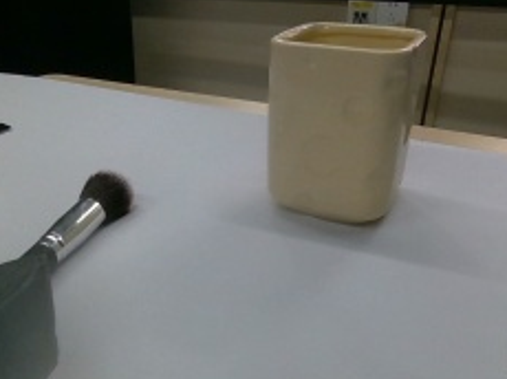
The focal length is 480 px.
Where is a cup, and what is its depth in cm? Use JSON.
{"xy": [340, 113], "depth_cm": 27.0}
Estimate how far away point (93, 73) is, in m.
1.446
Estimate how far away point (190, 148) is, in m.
0.423
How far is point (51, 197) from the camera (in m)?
0.352
